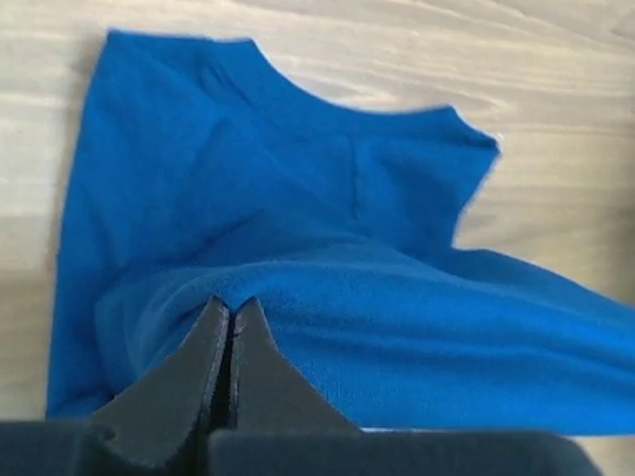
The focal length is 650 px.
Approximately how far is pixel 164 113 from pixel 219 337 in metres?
0.205

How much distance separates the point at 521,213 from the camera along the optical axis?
43.8cm

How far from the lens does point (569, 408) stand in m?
0.225

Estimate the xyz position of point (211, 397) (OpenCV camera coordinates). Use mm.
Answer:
(-15, 22, 88)

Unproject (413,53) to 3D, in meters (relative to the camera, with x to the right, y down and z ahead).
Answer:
(0.056, -0.109, 0.388)

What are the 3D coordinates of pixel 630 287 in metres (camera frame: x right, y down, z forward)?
(0.231, 0.037, 0.499)

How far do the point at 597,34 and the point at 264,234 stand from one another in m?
0.312

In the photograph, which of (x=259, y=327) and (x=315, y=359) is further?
(x=315, y=359)

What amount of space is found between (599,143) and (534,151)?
0.067 m

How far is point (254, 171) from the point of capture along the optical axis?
324 millimetres

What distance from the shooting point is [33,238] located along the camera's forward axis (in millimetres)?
278

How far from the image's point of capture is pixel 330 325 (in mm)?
165

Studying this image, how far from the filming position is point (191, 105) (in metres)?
0.303

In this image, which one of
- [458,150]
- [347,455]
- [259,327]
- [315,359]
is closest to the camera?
[347,455]

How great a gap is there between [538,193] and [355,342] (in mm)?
312

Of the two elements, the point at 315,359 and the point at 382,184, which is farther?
the point at 382,184

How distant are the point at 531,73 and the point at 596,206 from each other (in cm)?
10.9

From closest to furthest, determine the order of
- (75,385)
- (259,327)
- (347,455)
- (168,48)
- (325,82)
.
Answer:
(347,455)
(259,327)
(75,385)
(168,48)
(325,82)

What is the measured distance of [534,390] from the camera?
0.709 feet

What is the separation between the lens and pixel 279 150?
33.7cm

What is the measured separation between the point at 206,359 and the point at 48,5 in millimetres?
238

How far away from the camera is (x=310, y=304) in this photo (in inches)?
6.23

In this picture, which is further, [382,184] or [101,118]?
[382,184]
